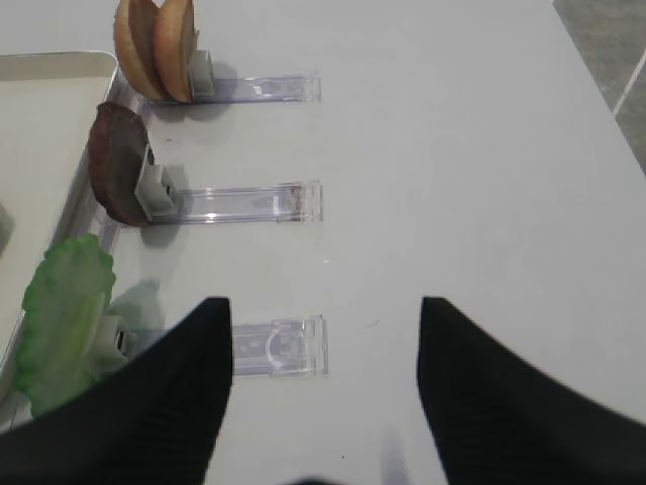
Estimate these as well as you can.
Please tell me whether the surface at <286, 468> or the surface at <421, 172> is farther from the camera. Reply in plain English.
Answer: The surface at <421, 172> is the farther one.
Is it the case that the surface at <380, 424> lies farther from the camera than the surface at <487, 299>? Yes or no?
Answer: No
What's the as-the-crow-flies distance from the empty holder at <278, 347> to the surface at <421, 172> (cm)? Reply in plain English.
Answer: Close to 18.9 centimeters.
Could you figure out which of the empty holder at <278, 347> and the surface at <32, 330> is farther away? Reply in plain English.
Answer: The farther one is the empty holder at <278, 347>.
